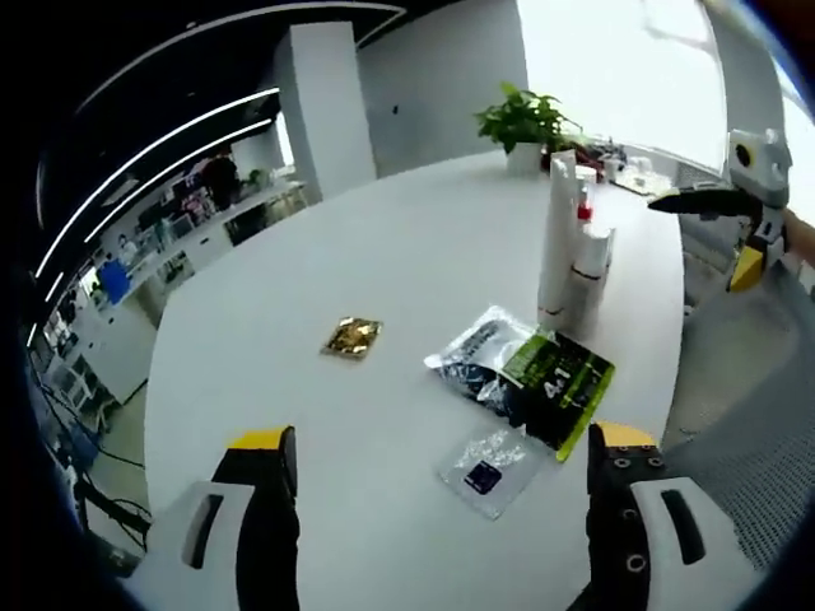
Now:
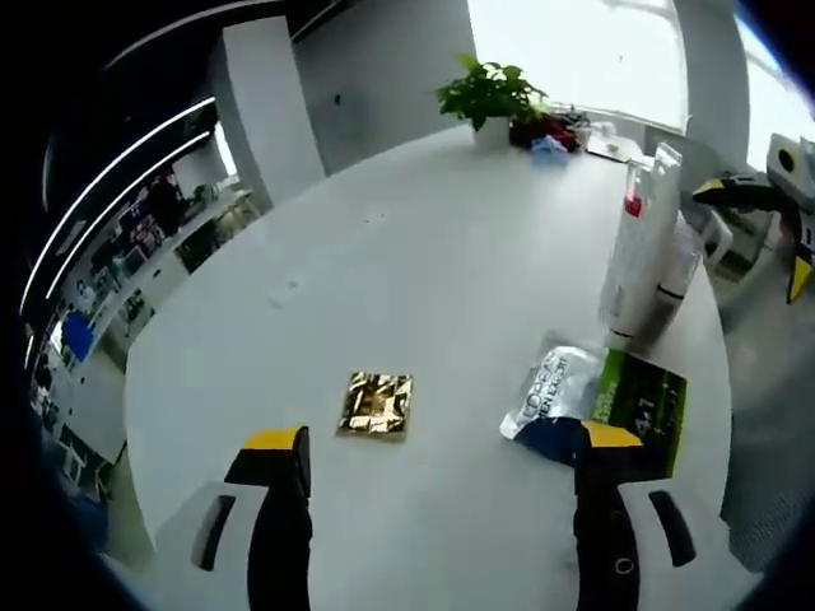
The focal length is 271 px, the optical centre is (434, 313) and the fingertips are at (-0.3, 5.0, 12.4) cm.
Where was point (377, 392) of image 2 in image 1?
[355, 329]
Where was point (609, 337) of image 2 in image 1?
[542, 316]
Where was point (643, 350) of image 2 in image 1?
[574, 332]
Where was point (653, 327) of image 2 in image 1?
[578, 309]
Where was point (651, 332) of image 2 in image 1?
[577, 314]
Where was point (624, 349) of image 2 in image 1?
[555, 328]
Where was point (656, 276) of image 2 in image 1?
[568, 257]
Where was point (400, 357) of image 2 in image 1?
[379, 310]
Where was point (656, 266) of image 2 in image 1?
[566, 247]
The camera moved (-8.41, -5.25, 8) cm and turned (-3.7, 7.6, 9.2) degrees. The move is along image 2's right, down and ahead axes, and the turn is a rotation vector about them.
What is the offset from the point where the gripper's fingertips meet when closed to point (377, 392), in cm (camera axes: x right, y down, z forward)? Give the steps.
In image 1: (355, 329)
Lens distortion: small
With the camera's turn undone = (355, 329) rotated by (3.7, -7.6, -9.2) degrees = (317, 328)
Disparity in y = 328 - 392 = -64 px
Pixels from centre = 328 - 313 = 15 px
Depth = (focal length * move down - pixels from centre * move ahead) / disparity = (271 * (-5.25) - 15 * 8) / (-64) = (-1422.75 - 120) / (-64) = -1542.75 / (-64) = 24.1 cm
Right of the camera ~ -5.3 cm
Down from the camera ~ 7.3 cm
From the fingertips = (right, down, depth) - fingertips = (-5.3, 7.3, 24.1) - (-0.3, 5.0, 12.4) = (-5.0, 2.3, 11.7) cm
Is that point where the fingertips would close? no
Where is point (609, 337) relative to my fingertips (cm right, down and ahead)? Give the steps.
In image 1: (542, 316)
Lens distortion: too large to triangulate
Depth by eye ~ 20.3 cm
Right of the camera ~ 15.5 cm
Down from the camera ~ 2.1 cm
From the fingertips = (right, down, depth) - fingertips = (15.5, 2.1, 20.3) - (-0.3, 5.0, 12.4) = (15.8, -2.9, 7.9) cm
Is that point where the fingertips would close? no
